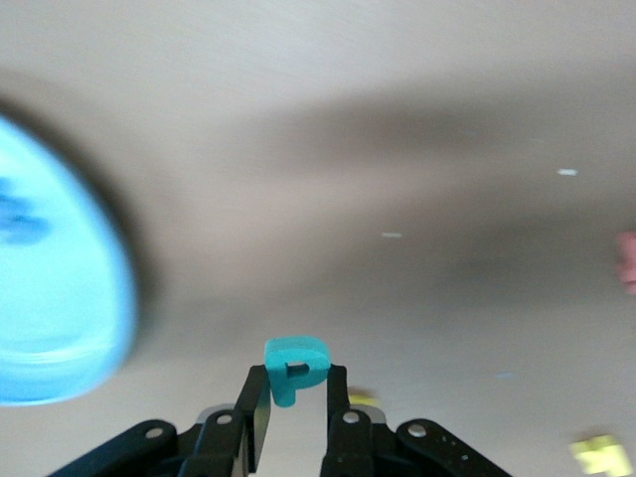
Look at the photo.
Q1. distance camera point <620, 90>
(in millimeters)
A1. 170 mm.

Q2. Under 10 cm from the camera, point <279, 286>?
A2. No.

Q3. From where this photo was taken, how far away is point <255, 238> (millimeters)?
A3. 216 mm.

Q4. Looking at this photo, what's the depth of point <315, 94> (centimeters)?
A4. 18.2 cm.

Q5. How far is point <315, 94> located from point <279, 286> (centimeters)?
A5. 10.9 cm.

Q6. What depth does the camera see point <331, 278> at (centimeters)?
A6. 22.3 cm.

